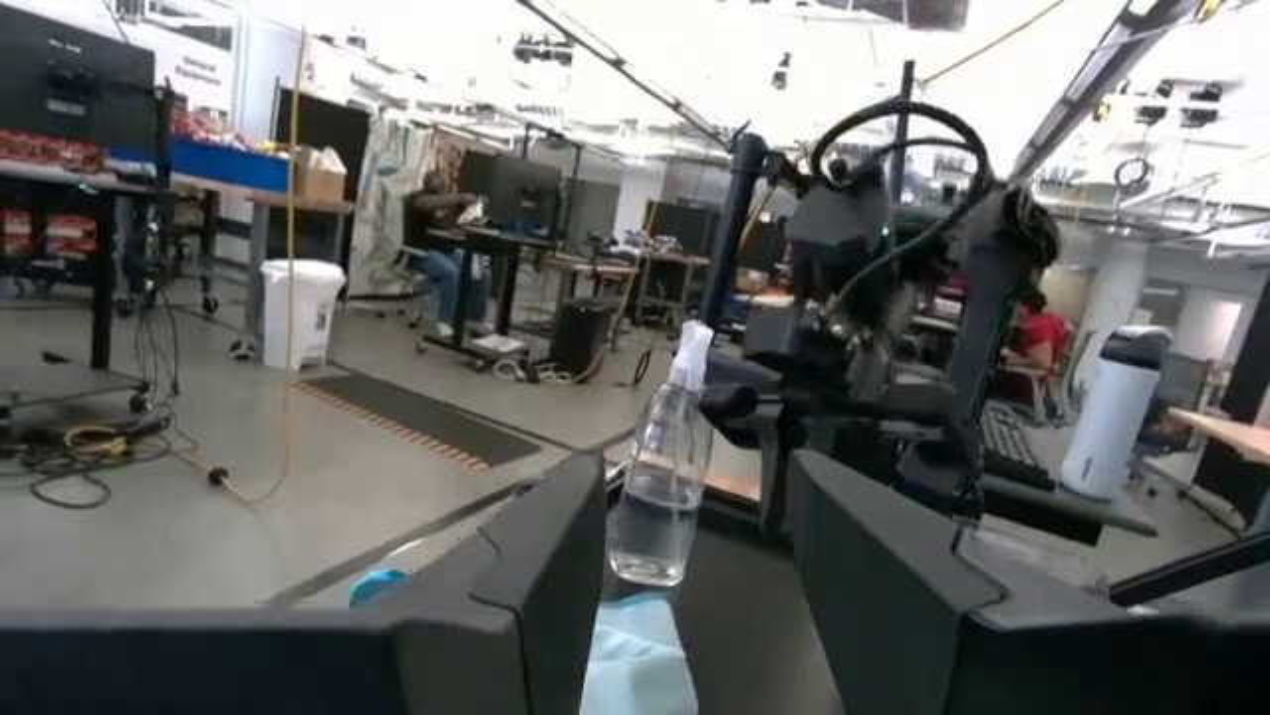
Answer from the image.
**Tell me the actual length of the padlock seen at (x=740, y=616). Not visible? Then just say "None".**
None

**How far off is the spray bottle seen at (x=665, y=467) from whoever took this picture? Not visible? Then just say "None".**
59.9 cm

